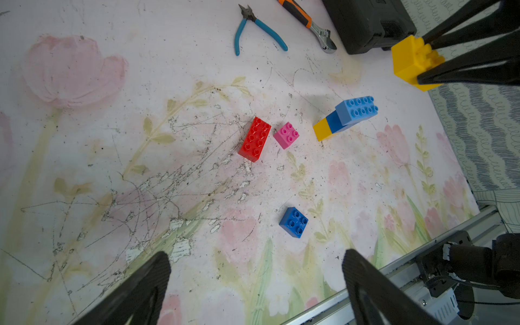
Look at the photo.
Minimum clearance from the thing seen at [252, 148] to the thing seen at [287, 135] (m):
0.016
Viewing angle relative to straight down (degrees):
26
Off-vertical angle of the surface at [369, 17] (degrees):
89
